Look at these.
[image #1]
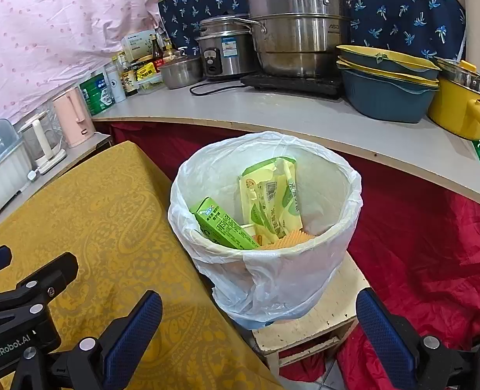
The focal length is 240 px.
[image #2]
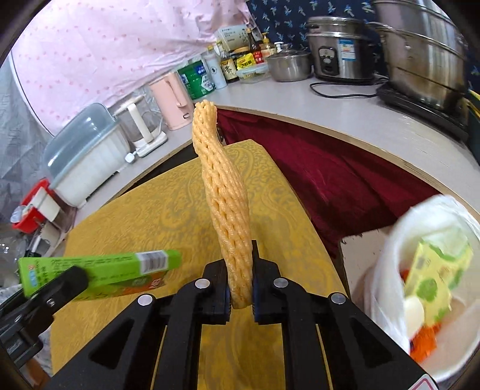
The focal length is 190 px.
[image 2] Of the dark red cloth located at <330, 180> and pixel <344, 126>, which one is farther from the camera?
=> The dark red cloth located at <330, 180>
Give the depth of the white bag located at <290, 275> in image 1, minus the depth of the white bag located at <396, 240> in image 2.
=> 10.2 centimetres
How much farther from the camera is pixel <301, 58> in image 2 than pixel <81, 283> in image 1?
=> 26.3 centimetres
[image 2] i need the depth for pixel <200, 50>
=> 75.4 centimetres
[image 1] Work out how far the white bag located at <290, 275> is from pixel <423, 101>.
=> 44.1 centimetres
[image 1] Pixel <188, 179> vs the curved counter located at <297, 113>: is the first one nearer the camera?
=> Yes
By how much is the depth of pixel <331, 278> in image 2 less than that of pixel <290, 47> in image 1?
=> 33.0 centimetres
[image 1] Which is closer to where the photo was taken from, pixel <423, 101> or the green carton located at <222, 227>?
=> The green carton located at <222, 227>
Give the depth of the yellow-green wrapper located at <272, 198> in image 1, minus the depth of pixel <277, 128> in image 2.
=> -20.0 centimetres
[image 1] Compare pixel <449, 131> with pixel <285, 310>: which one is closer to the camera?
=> Pixel <285, 310>
